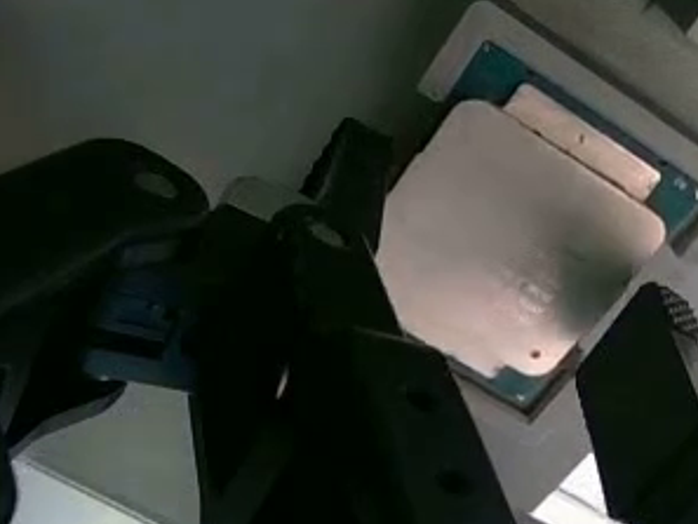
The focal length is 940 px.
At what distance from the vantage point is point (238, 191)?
12.9 centimetres

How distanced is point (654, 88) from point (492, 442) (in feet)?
0.260

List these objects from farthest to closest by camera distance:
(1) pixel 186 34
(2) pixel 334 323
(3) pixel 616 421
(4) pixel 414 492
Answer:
1. (1) pixel 186 34
2. (3) pixel 616 421
3. (2) pixel 334 323
4. (4) pixel 414 492

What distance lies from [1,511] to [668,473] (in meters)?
0.089

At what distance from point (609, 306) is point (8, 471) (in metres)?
0.113

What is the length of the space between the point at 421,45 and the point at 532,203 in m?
0.032

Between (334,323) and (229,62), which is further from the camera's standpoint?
(229,62)

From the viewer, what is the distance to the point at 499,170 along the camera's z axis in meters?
0.150

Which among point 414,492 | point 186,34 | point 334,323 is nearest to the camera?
point 414,492

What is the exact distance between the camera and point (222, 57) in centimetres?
16.1

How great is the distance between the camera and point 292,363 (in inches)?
4.00

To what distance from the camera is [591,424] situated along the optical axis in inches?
5.66

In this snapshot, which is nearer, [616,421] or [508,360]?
[616,421]

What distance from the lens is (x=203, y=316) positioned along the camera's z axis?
111mm

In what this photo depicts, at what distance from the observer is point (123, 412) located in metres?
0.198

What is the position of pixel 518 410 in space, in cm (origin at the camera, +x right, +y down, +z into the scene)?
(3.2, 2.8, 17.5)

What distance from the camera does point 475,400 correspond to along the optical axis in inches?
6.81

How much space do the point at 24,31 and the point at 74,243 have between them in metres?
0.081

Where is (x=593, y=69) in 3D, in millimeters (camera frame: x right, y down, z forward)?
(41, -32, 155)

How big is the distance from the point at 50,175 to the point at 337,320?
35mm

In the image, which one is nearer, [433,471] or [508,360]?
[433,471]

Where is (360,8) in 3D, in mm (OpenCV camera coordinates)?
(2, -42, 155)

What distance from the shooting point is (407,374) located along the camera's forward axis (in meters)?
0.092
